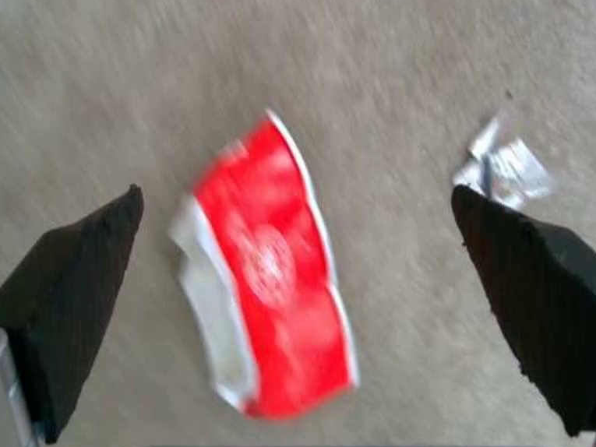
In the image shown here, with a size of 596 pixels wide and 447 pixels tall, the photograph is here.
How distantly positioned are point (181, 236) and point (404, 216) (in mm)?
161

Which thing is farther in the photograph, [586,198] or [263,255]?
[586,198]

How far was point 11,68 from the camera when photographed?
8.33 inches

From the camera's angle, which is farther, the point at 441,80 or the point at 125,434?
the point at 441,80

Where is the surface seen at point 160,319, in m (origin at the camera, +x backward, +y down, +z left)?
(-0.235, 0.046, 0.087)

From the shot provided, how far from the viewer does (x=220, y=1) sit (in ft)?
0.819

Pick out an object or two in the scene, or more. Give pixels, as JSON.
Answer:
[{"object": "small foil scrap", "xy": [506, 170]}]

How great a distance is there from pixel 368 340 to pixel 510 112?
0.190m

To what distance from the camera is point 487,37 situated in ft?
1.040

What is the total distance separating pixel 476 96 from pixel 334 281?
16.6 cm

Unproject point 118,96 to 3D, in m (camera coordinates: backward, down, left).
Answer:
(-0.229, -0.060, 0.115)

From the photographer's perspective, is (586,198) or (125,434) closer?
(125,434)

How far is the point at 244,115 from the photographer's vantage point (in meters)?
0.251

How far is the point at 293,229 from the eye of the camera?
0.235 meters

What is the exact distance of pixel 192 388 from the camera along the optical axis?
23.9cm

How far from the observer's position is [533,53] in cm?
33.6

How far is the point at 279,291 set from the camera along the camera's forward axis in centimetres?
23.0

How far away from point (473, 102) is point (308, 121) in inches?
5.55
